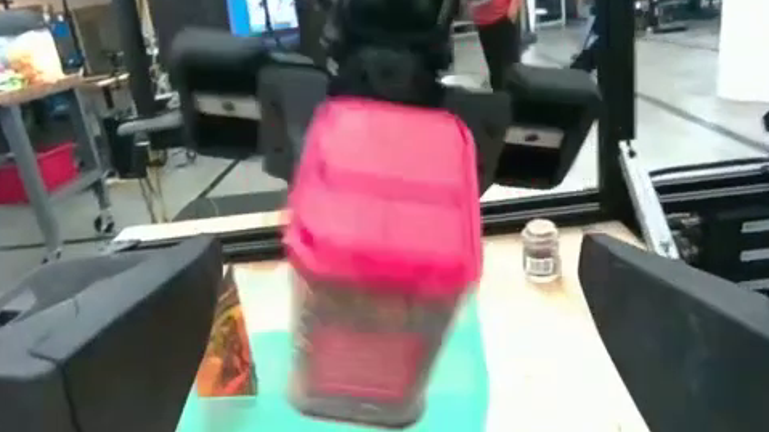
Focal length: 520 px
(1) Distance between end-effector fingertips and the container at (381,233) (centimetres)? Tell me briefly.
Solution: 1.7 cm in a straight line.
